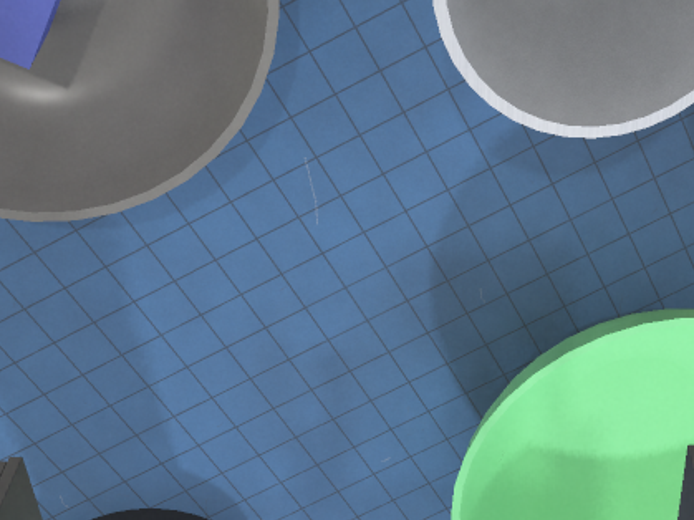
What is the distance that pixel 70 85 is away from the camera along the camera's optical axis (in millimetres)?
345

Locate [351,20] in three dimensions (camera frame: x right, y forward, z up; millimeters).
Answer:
(2, 344, 73)

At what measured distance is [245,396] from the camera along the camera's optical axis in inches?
16.26

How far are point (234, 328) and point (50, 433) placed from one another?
0.260ft

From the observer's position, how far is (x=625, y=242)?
389 mm

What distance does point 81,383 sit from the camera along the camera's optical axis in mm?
406

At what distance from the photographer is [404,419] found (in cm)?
42.3

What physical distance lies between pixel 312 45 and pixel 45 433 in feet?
0.57

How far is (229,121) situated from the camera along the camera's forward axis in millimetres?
322

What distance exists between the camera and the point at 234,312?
39.5 cm

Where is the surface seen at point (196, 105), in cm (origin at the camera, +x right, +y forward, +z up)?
(-4.3, 33.3, 4.5)

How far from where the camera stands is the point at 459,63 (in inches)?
10.21
